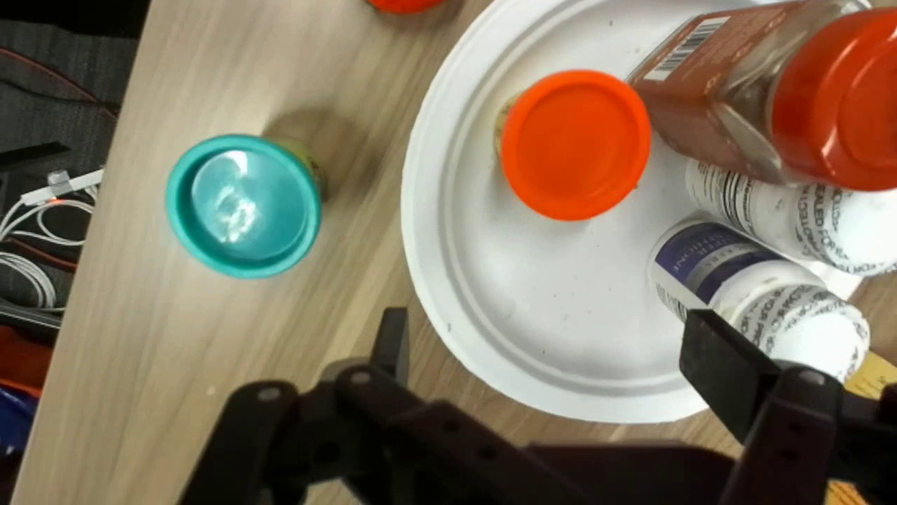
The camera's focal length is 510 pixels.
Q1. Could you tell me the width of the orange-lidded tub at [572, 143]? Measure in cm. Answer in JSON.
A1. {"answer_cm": 5.2}

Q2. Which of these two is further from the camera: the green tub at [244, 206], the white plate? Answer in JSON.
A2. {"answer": "white plate"}

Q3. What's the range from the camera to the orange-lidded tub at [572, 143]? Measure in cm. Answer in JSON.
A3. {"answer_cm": 17.3}

